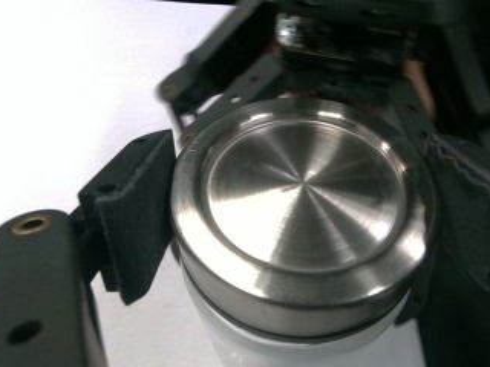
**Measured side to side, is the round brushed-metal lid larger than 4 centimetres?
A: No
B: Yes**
B

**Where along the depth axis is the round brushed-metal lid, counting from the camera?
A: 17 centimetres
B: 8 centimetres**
B

